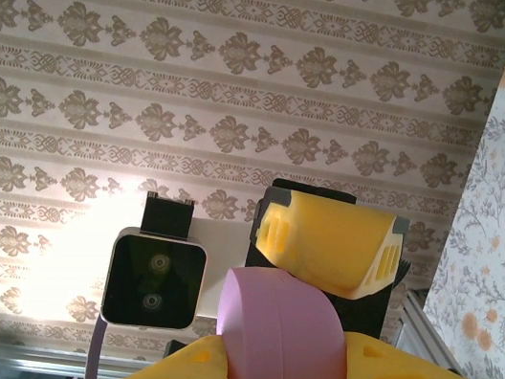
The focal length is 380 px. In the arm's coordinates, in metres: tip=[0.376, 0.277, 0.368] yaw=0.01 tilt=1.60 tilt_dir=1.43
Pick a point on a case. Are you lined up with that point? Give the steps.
Case: pixel (281, 351)
Spot straight below the gripper: (283, 355)
Gap right in the image ≈ 0.009 m
Gap up in the image ≈ -0.012 m
Image right, in the arm's axes = (cos(yaw), sin(yaw)) = (cos(0.01), sin(0.01)) = (1.000, 0.010)
Image up, in the arm's axes = (-sin(yaw), cos(yaw)) = (-0.010, 1.000)
Move = gap right × image right + gap up × image up = 0.009 × (1.000, 0.010) + (-0.012) × (-0.010, 1.000) = (0.009, -0.012) m
Goal = tip + move = (0.376, 0.277) + (0.009, -0.012) = (0.385, 0.265) m
Length of the move = √(0.009² + (-0.012)²) = 0.015 m
Lined up (within 0.02 m)? 0.015 < 0.02, so yes
